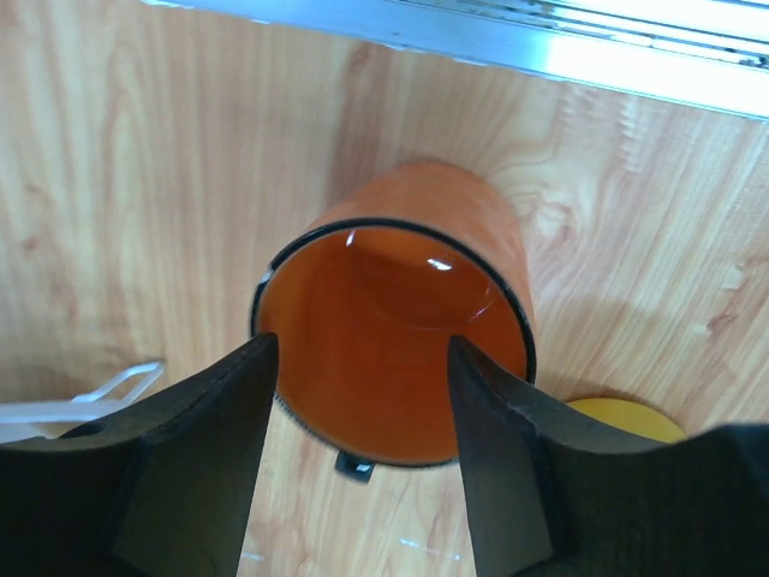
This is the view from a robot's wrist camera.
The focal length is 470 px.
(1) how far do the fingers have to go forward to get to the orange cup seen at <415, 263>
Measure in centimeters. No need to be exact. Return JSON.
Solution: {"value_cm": 6}
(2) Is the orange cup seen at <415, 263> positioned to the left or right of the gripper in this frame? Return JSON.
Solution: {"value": "right"}
